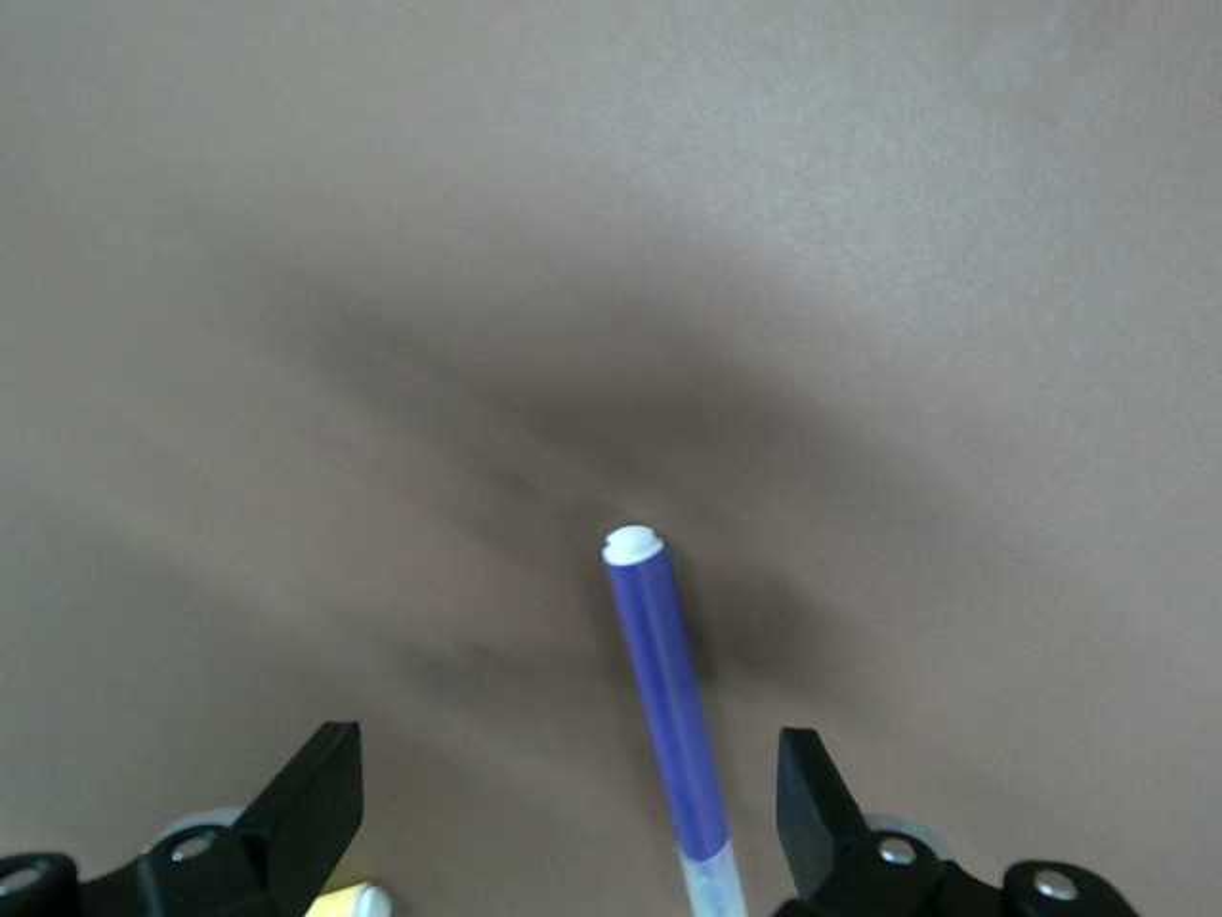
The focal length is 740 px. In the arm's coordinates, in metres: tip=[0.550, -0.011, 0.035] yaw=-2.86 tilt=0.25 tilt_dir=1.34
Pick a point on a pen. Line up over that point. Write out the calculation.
Pen: at (665, 709)
Where the gripper would land: (599, 644)
Error right in the image ≈ 0.019 m
Error up in the image ≈ -0.015 m
Image right, in the arm's axes = (cos(yaw), sin(yaw)) = (cos(-2.86), sin(-2.86)) = (-0.961, -0.278)
Image up, in the arm's axes = (-sin(yaw), cos(yaw)) = (0.278, -0.961)
Move = error right × image right + error up × image up = 0.019 × (-0.961, -0.278) + (-0.015) × (0.278, -0.961) = (-0.022, 0.009) m
Target = tip + move = (0.550, -0.011) + (-0.022, 0.009) = (0.528, -0.002) m
Distance to move = √((-0.022)² + 0.009²) = 0.024 m
Lined up before moving (within 0.02 m)? 0.024 ≥ 0.02, so no
